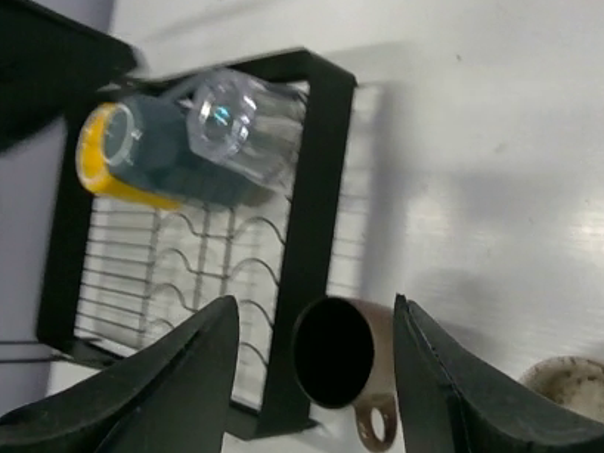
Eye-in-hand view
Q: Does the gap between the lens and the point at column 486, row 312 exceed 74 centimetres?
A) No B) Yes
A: A
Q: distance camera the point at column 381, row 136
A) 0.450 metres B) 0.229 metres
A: A
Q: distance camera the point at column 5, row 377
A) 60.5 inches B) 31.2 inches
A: B
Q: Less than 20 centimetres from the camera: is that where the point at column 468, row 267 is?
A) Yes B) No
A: B
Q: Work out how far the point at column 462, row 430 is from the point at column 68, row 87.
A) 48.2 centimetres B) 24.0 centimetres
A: B
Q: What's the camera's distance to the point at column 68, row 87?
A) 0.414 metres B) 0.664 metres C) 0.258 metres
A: C
